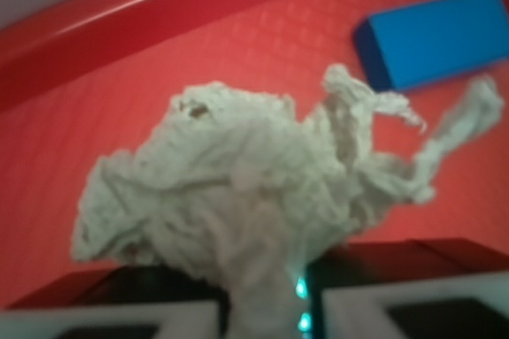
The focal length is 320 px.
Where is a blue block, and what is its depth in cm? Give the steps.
Pixel: (437, 36)
Edge pixels: (426, 2), (445, 78)
Span in pixels = sqrt((445 - 426)**2 + (78 - 2)**2) = 78 px
Real span ~ 2.9 cm
Distance from the camera = focal length * real span / span in pixels = 320 * 2.9 / 78 = 11.9 cm
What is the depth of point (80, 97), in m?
0.11
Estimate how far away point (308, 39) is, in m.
0.12
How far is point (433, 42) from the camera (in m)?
0.11
